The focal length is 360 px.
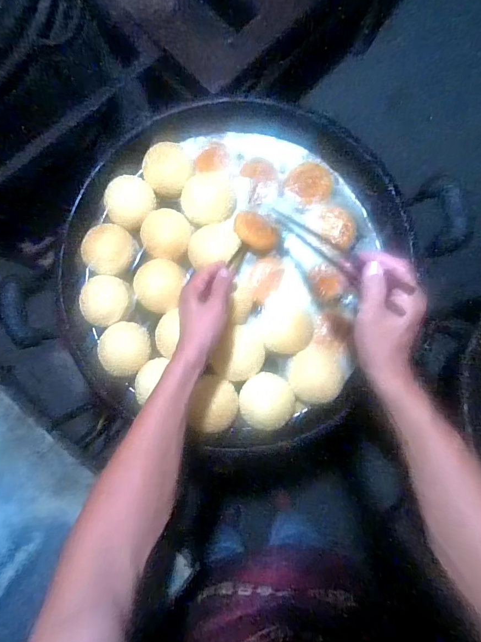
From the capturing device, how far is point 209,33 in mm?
942

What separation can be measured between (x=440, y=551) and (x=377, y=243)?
501mm

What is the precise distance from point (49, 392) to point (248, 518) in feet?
2.398

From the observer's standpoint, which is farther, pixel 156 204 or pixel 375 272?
pixel 156 204

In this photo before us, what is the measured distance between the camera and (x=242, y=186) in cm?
68.2

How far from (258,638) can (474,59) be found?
2.754ft

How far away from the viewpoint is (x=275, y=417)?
60.0 centimetres

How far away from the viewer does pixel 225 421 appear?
61.0 centimetres

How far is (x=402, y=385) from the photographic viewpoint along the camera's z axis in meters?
0.384

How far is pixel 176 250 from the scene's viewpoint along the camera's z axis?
25.18 inches

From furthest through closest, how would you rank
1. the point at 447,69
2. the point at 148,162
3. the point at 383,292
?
1. the point at 148,162
2. the point at 447,69
3. the point at 383,292

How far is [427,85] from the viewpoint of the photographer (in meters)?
0.559

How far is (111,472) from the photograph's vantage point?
35.3 centimetres

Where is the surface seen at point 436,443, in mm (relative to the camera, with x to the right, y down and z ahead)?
(196, 122, 366)

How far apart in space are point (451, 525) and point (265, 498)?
771 mm

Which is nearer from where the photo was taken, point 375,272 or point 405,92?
point 375,272

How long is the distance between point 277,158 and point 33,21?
0.524 m

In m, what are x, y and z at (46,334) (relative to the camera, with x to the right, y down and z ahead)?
(-0.340, 0.024, 0.605)

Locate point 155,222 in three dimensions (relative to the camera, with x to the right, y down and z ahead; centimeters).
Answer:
(-15.4, -17.7, 63.4)

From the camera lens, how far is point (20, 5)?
617 mm

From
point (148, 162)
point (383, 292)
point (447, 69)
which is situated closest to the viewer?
point (383, 292)

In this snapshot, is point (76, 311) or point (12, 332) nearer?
point (12, 332)

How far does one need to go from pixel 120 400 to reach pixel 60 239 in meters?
0.309
